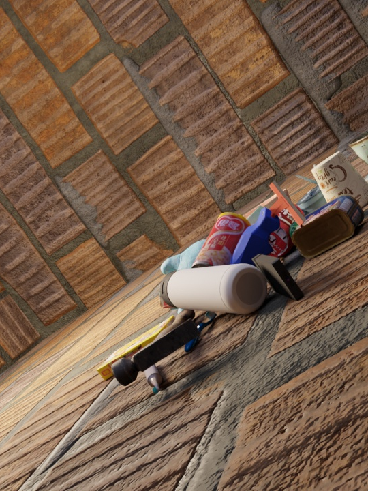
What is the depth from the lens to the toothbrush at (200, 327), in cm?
93.3
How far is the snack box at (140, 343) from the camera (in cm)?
110.1
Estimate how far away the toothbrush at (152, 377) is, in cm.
84.7
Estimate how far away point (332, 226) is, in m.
0.902
